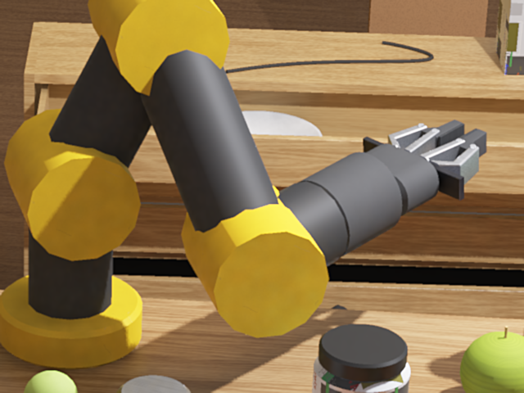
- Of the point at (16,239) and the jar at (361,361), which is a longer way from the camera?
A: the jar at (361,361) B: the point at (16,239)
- B
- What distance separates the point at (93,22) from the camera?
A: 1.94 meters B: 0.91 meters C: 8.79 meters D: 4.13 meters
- A
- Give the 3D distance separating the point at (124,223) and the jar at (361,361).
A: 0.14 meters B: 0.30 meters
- B
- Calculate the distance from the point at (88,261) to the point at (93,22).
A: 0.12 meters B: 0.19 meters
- B
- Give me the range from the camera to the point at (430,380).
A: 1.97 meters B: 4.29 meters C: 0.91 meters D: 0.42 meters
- A
